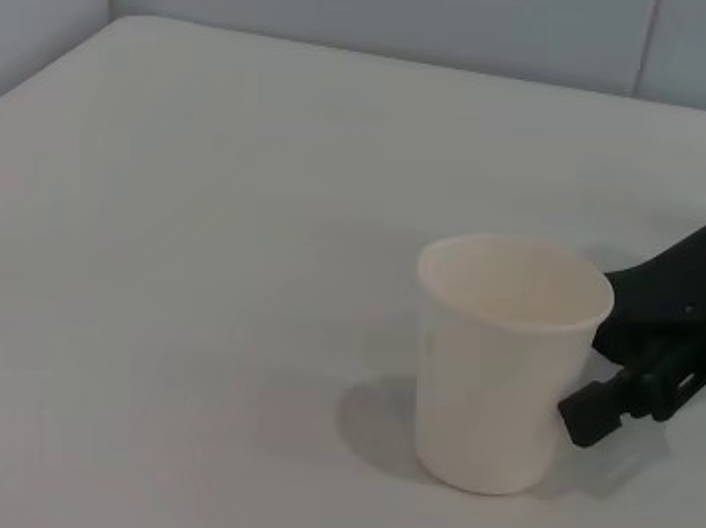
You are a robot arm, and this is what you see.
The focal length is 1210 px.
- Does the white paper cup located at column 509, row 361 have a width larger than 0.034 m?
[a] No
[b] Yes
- b
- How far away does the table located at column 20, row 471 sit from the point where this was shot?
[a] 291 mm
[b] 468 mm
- b
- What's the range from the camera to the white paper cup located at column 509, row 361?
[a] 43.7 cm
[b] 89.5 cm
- a
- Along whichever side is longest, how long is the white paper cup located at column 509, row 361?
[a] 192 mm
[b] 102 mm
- b
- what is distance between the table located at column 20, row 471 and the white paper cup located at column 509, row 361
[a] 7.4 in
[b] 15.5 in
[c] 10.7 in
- a
